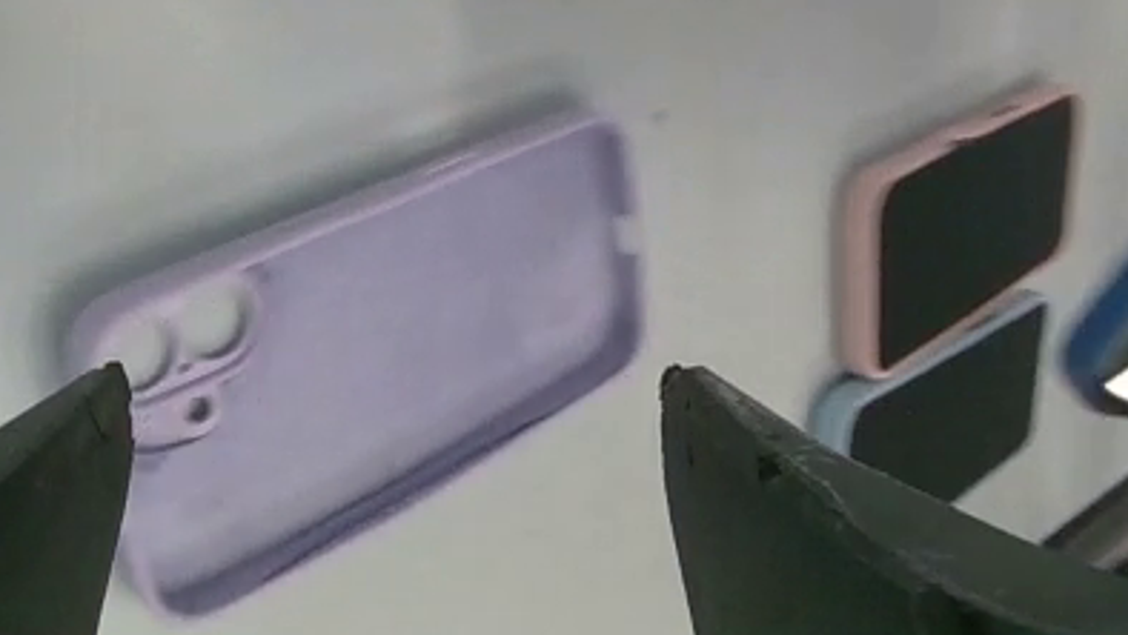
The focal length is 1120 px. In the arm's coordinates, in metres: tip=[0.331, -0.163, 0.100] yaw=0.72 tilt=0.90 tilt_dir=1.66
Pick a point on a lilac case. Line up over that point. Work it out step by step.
Lilac case: at (442, 307)
Spot straight below the gripper: (127, 272)
Error right in the image ~ 0.078 m
Error up in the image ~ -0.018 m
Image right, in the arm's axes = (cos(yaw), sin(yaw)) = (cos(0.72), sin(0.72)) = (0.752, 0.659)
Image up, in the arm's axes = (-sin(yaw), cos(yaw)) = (-0.659, 0.752)
Move = error right * image right + error up * image up = 0.078 * (0.752, 0.659) + (-0.018) * (-0.659, 0.752) = (0.071, 0.038) m
New position = tip + move = (0.331, -0.163) + (0.071, 0.038) = (0.402, -0.125) m
Length of the move = sqrt(0.071**2 + 0.038**2) = 0.081 m
Lined up already (within 0.02 m)? 0.081 >= 0.02, so no
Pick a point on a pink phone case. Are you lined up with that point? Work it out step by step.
Pink phone case: at (868, 187)
Spot straight below the gripper: (127, 272)
Error right in the image ~ 0.252 m
Error up in the image ~ -0.004 m
Image right, in the arm's axes = (cos(yaw), sin(yaw)) = (cos(0.72), sin(0.72)) = (0.752, 0.659)
Image up, in the arm's axes = (-sin(yaw), cos(yaw)) = (-0.659, 0.752)
Move = error right * image right + error up * image up = 0.252 * (0.752, 0.659) + (-0.004) * (-0.659, 0.752) = (0.192, 0.163) m
New position = tip + move = (0.331, -0.163) + (0.192, 0.163) = (0.523, 0.000) m
Length of the move = sqrt(0.192**2 + 0.163**2) = 0.252 m
Lined up (within 0.02 m)? 0.252 >= 0.02, so no
